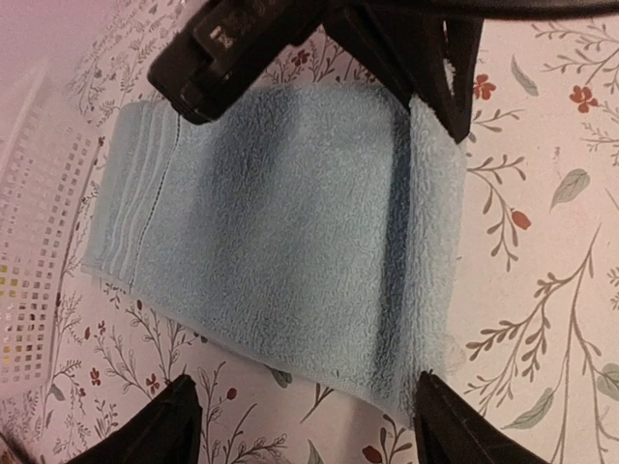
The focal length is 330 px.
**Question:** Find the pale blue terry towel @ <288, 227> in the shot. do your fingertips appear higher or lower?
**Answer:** The fingertips are lower in the shot.

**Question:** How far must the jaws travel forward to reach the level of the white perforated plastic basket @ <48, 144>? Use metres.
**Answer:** Roughly 0.171 m ahead of the tips.

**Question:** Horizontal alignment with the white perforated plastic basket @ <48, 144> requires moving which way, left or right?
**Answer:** My answer: left.

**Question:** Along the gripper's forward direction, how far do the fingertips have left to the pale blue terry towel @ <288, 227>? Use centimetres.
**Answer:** Approximately 8.9 cm.

